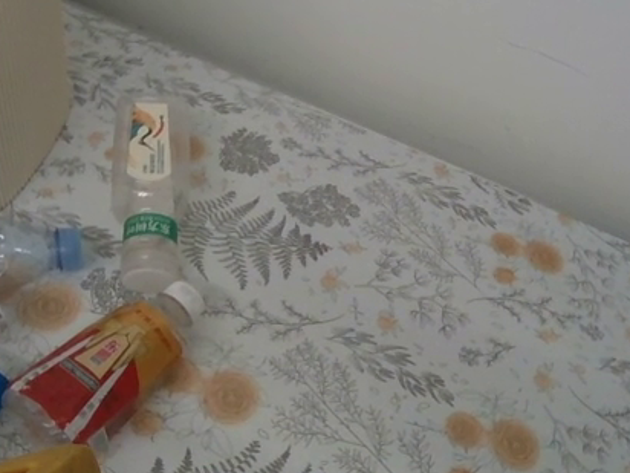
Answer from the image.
What is the direct line distance between the spot at pixel (389, 25) and the spot at pixel (303, 167)?
A) 8.5 cm B) 17.5 cm
=> B
i need the depth for the spot at pixel (303, 167)
A) 621.2 cm B) 129.1 cm C) 283.2 cm D) 58.8 cm
=> D
Estimate depth: the spot at pixel (129, 371).
A) 150.3 cm B) 300.5 cm C) 75.2 cm D) 37.6 cm
=> D
What's the camera's distance to the spot at pixel (526, 288)?
A) 118.3 cm B) 36.5 cm C) 80.0 cm D) 54.0 cm
=> D
